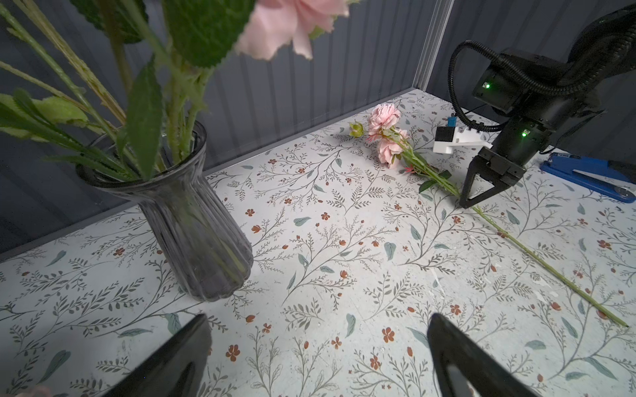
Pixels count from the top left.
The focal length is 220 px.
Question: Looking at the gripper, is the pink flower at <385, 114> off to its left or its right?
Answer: From what I can see, right.

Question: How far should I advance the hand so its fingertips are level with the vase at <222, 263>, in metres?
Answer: Still 0.136 m.

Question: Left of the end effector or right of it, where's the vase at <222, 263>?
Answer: Left.

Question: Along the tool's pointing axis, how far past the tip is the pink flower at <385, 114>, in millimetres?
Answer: Roughly 426 mm.

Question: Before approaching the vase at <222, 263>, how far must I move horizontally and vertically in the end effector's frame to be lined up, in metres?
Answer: Go 0.111 m to the left and 0.092 m down.

